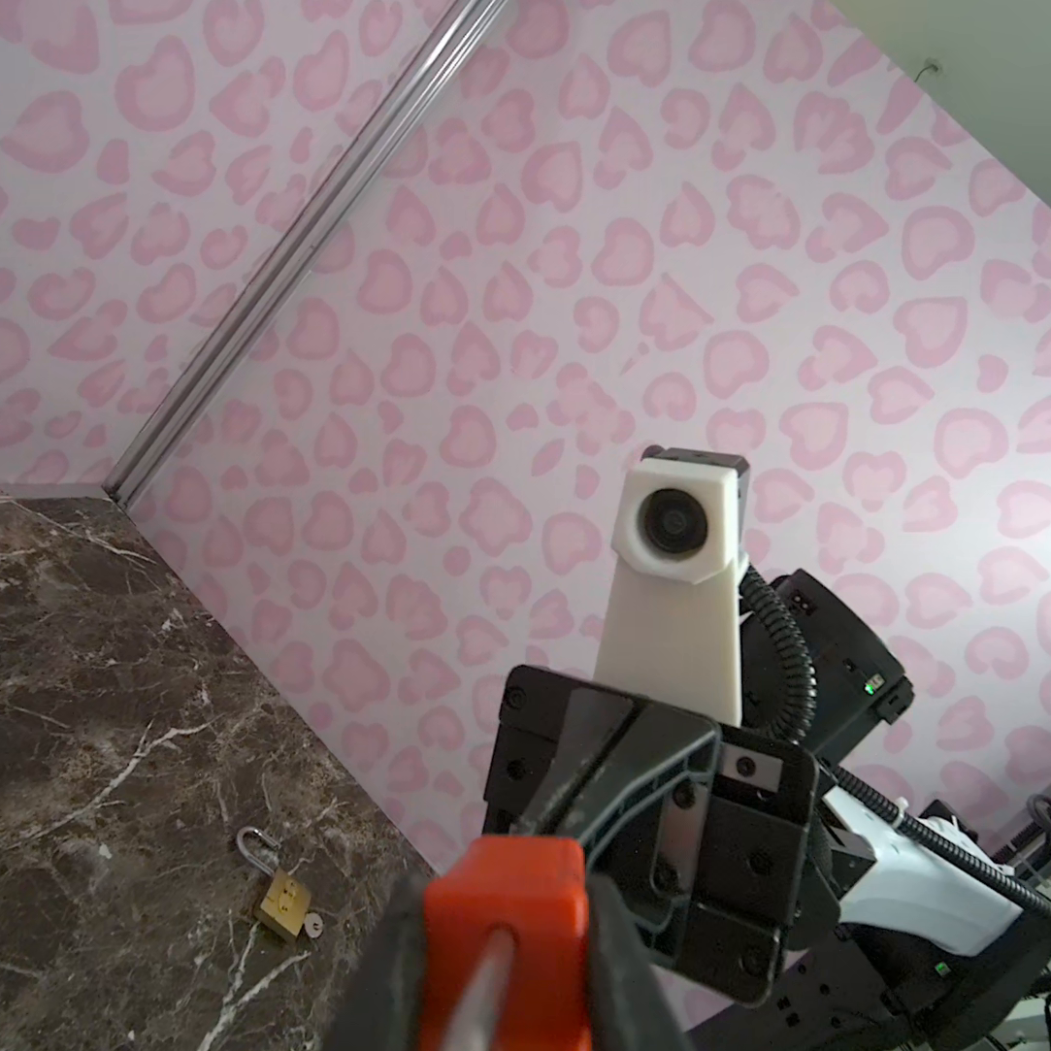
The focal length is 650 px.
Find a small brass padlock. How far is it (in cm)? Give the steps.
Pixel: (282, 907)
Opposite edges: (237, 835), (301, 930)
Apparent size = √((301 - 237)² + (930 - 835)²) = 115 px
Actual size ≈ 9.6 cm
Distance from the camera = focal length × actual size / apparent size = 650 × 9.6 / 115 = 54.3 cm
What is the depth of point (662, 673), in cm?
21.1
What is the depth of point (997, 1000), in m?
0.372
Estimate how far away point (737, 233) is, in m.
0.724
